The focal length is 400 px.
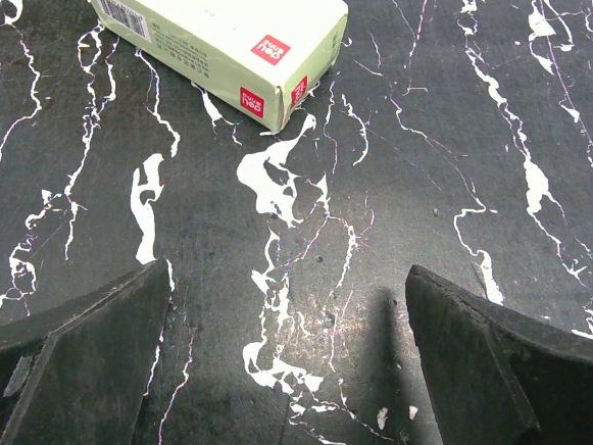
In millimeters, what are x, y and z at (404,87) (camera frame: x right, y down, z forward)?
(55, -69, 205)

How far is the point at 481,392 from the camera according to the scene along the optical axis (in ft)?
0.295

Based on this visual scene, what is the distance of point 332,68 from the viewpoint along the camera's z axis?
0.674 ft

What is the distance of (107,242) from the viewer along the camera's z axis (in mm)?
160

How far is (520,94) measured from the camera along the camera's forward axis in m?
0.210

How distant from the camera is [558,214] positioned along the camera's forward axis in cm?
18.4

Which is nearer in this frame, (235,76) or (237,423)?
(237,423)

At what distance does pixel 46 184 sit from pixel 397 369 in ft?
0.533

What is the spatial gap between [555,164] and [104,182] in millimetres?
210

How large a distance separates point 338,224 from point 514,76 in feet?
0.439

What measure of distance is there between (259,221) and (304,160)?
0.119ft

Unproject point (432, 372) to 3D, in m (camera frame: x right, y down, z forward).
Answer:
(0.041, 0.045, 0.121)

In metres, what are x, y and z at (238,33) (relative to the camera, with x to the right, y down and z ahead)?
(-0.024, -0.078, 0.163)

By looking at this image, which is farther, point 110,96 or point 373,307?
point 110,96

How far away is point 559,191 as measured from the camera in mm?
189

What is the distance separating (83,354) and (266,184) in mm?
106

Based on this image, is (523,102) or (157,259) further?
(523,102)

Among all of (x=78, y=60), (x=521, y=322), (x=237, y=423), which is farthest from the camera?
(x=78, y=60)

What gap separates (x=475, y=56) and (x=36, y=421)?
241mm

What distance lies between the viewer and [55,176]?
0.169 m

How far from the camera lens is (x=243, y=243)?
6.51 inches

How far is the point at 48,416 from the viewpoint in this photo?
7.6cm

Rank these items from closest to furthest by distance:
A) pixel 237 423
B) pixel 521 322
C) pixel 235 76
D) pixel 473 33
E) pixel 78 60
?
pixel 521 322 < pixel 237 423 < pixel 235 76 < pixel 78 60 < pixel 473 33
